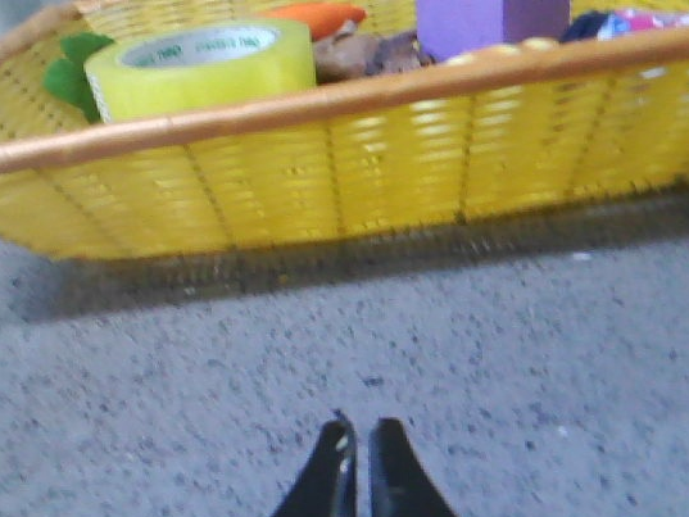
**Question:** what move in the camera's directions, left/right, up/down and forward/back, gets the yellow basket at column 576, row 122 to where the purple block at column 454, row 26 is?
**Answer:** left 1.8 cm / up 9.0 cm / forward 13.7 cm

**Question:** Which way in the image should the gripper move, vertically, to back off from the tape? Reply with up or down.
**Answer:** down

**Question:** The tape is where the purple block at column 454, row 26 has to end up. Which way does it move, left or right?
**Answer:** left

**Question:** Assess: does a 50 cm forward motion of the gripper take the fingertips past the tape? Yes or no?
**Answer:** yes

